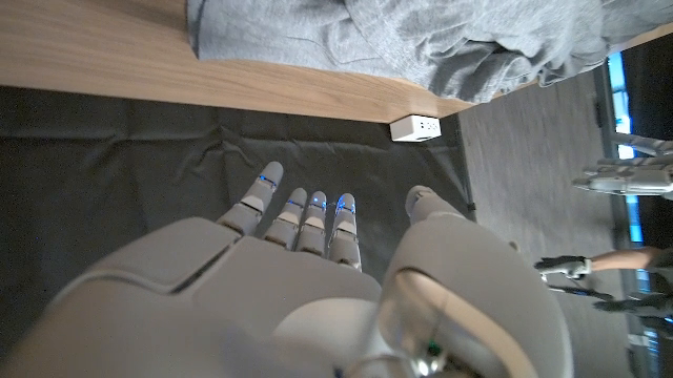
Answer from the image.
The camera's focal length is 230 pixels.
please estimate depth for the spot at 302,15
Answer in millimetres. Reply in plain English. In camera coordinates, the spot at 302,15 has a depth of 201 mm.
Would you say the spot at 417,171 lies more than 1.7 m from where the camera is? No
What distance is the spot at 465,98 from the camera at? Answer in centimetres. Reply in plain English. In camera coordinates, the spot at 465,98 has a depth of 29.8 cm.
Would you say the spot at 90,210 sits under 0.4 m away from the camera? Yes
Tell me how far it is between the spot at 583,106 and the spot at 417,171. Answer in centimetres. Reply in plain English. In the real scene, the spot at 583,106 and the spot at 417,171 are separated by 149.2 cm, point to point.
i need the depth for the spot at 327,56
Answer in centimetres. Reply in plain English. The spot at 327,56 lies at roughly 26.2 cm from the camera.
